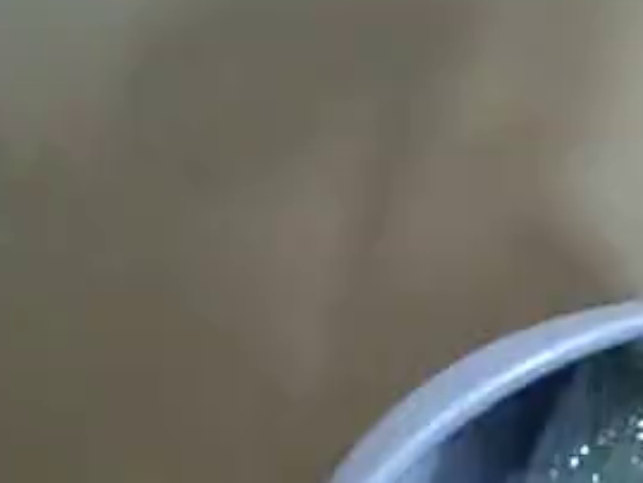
Looking through the camera, the spot at pixel (x=311, y=111) is about 7 inches away.
In camera coordinates, the spot at pixel (x=56, y=257) has a depth of 6 inches.
The depth at the spot at pixel (x=464, y=257) is 7 inches.
Relative to the camera, the spot at pixel (x=598, y=328) sits at a depth of 5 inches.
Measured from the camera, the spot at pixel (x=60, y=118) is 6 inches away.
The camera is separated from the spot at pixel (x=577, y=104) by 7 inches.
